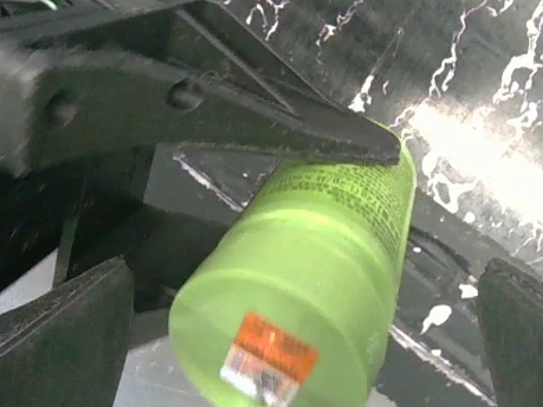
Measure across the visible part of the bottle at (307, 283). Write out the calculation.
True span ~ 4.6 cm
Edge pixels: (205, 261), (395, 302)
Span in the image = sqrt((395 - 205)**2 + (302 - 261)**2) = 194 px
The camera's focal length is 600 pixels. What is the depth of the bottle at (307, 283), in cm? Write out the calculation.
Depth = focal length * true span / span in the image = 600 * 4.6 / 194 = 14.2 cm
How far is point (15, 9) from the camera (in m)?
0.436
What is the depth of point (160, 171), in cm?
48.9
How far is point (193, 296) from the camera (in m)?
0.136
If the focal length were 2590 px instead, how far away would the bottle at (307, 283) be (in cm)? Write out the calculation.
Depth = focal length * true span / span in the image = 2590 * 4.6 / 194 = 61.4 cm
